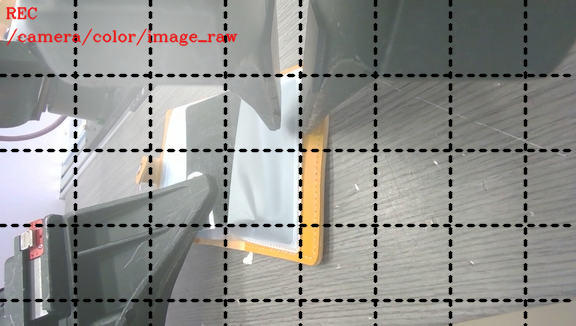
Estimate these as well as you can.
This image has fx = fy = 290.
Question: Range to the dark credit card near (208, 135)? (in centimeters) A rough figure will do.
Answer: It's about 20 cm away.

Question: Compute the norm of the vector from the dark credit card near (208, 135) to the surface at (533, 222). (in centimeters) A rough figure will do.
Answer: I get 17 cm.

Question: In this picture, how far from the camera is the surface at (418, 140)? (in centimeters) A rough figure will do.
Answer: Maybe 11 cm.

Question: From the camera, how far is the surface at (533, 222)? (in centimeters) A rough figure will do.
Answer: It's roughly 9 cm from the lens.

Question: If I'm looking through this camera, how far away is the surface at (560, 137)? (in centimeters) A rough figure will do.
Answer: 9 cm, roughly.

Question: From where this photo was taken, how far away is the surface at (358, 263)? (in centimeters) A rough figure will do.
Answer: That's 13 cm.

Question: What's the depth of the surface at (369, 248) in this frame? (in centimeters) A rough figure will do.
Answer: It's 12 cm away.

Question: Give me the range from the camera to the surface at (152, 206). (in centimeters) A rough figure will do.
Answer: Depth: 17 cm.

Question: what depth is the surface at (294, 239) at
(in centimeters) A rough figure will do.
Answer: I'd estimate 15 cm.

